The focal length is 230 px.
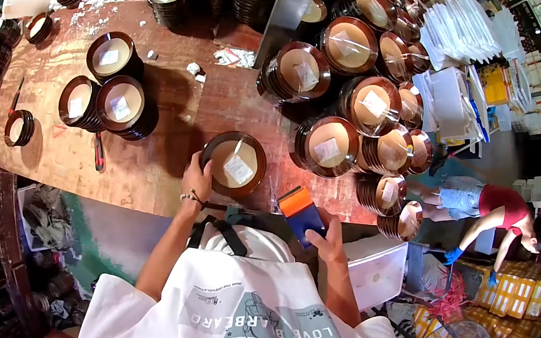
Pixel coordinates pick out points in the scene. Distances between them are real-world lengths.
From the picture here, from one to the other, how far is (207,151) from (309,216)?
309mm

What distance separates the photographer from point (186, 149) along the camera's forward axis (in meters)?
0.76

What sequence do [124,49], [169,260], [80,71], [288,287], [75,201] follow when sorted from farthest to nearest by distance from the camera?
[75,201] → [80,71] → [124,49] → [169,260] → [288,287]

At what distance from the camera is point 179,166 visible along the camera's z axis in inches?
30.22

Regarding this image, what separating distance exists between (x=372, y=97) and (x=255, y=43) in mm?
507

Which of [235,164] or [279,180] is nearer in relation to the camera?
[235,164]

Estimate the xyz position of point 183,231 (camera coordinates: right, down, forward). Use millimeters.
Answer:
(-191, 141, 475)

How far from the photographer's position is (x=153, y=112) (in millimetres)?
702

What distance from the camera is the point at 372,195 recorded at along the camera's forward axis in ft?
2.52

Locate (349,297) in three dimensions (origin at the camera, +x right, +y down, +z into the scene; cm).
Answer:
(18.7, 29.4, 44.7)

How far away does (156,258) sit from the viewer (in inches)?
16.48

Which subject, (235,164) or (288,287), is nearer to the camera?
(288,287)

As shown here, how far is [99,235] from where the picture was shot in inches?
51.54

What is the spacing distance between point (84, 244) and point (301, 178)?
1.66 m

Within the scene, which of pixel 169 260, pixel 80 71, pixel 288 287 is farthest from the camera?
pixel 80 71

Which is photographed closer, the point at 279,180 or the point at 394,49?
the point at 394,49

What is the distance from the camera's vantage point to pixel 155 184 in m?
0.76

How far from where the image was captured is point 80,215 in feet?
4.12

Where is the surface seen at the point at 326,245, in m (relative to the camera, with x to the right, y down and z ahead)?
(0.113, 0.149, 0.427)

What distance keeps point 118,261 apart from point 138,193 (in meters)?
1.08

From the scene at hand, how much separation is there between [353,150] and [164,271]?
0.56 meters

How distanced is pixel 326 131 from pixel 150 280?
564mm

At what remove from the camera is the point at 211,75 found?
759 millimetres
